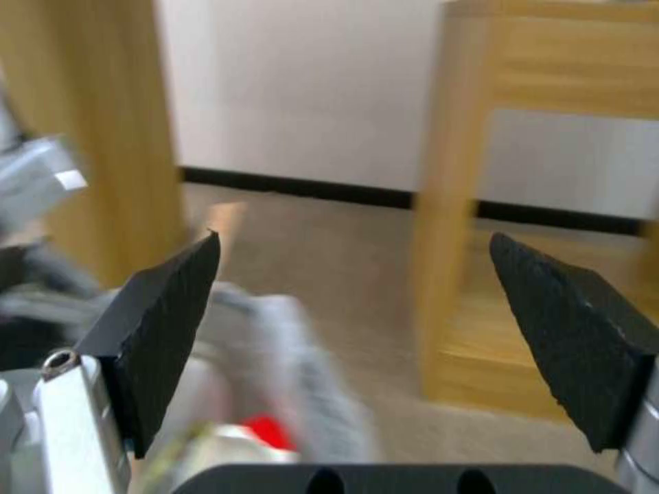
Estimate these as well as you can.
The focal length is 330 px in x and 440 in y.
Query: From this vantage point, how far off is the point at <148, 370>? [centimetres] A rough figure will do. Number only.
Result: 8
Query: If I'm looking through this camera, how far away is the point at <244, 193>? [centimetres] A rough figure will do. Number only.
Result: 115
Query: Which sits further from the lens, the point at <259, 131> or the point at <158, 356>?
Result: point at <259, 131>
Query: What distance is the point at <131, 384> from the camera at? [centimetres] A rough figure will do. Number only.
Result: 7
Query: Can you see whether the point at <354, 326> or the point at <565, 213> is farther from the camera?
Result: point at <565, 213>
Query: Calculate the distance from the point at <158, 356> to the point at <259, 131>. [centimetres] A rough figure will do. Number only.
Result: 110
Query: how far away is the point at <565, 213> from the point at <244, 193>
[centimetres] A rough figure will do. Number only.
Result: 105
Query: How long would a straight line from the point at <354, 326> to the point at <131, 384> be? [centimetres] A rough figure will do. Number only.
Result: 65
